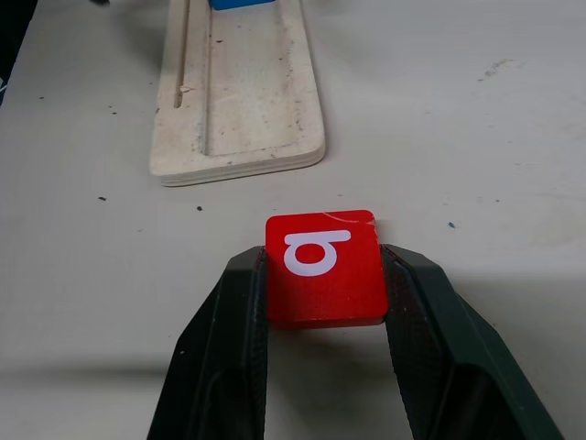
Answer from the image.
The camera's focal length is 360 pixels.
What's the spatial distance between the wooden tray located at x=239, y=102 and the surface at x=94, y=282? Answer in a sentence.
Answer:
The straight-line distance between the wooden tray located at x=239, y=102 and the surface at x=94, y=282 is 82 millimetres.
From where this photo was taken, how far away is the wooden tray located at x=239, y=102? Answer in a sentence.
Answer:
Measured from the camera, the wooden tray located at x=239, y=102 is 140 millimetres away.
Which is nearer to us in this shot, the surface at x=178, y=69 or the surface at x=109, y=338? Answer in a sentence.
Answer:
Depth-wise, of the surface at x=178, y=69 and the surface at x=109, y=338, the nearer is the surface at x=109, y=338.
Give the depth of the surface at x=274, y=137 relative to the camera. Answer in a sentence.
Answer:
The camera is separated from the surface at x=274, y=137 by 127 millimetres.
